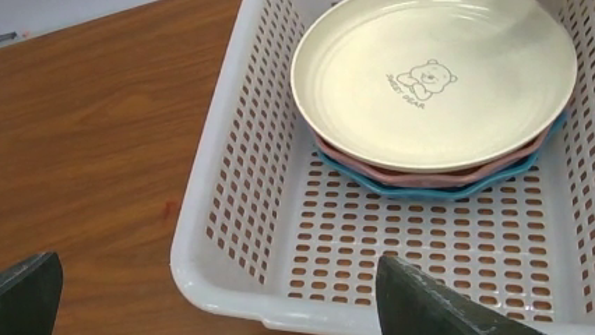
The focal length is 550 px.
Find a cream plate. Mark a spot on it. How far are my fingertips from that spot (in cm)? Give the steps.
Where the fingertips would meet: pixel (216, 270), depth ≈ 14.8 cm
Cream plate: pixel (433, 71), depth ≈ 41.6 cm
Ahead = object depth - fingertip depth = 41.6 - 14.8 = 26.8 cm
Right of the fingertips ≈ 15.2 cm
Down from the fingertips ≈ -10.8 cm
Straight-line distance = √(ahead² + right² + down²) = √(26.8² + 15.2² + (-10.8)²) = 32.6 cm
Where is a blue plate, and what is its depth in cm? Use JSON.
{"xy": [447, 191], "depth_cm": 37.3}
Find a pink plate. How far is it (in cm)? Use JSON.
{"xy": [405, 179], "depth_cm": 36.3}
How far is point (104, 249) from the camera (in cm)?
45.7
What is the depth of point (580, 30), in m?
0.384
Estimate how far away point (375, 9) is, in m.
0.458
